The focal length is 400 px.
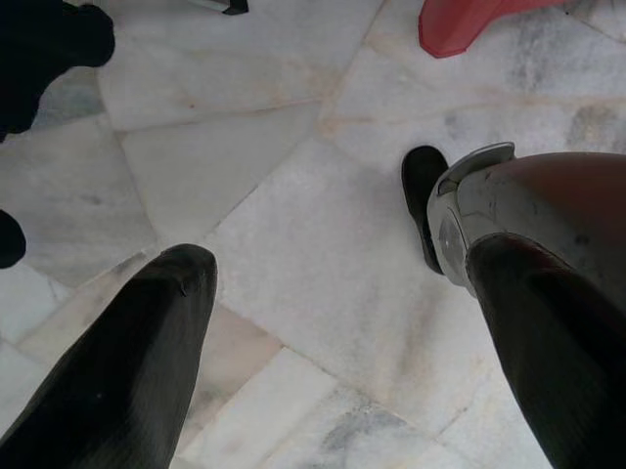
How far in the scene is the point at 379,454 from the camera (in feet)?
2.209

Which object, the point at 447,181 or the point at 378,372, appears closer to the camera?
the point at 447,181

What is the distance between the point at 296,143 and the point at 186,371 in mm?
555

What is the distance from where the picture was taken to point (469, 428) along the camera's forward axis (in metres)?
0.649

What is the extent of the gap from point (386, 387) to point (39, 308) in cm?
61.6

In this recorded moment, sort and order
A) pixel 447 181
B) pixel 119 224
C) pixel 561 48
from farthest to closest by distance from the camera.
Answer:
pixel 119 224 → pixel 561 48 → pixel 447 181

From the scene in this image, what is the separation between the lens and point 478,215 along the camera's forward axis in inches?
9.15

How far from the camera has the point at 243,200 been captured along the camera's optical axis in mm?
632

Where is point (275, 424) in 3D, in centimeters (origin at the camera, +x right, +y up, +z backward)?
(-7.2, -32.9, -68.4)

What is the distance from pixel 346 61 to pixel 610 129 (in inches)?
15.31

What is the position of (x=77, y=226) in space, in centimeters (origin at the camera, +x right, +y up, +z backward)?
(-40.1, 1.2, -66.4)

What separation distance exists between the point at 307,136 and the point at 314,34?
5.77 inches

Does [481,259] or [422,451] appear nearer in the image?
[481,259]

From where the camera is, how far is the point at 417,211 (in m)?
0.588

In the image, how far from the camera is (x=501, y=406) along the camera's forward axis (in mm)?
638

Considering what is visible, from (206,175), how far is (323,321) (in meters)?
0.300

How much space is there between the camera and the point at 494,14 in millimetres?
449

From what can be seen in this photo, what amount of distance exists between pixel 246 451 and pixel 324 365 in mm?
219

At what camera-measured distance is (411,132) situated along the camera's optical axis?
58.9cm

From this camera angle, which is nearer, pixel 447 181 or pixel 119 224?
pixel 447 181

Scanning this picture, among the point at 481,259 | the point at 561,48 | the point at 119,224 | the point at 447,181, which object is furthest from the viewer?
the point at 119,224

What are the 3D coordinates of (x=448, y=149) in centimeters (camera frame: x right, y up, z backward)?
(19.4, 12.5, -58.8)

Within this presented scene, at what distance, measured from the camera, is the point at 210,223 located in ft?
2.107
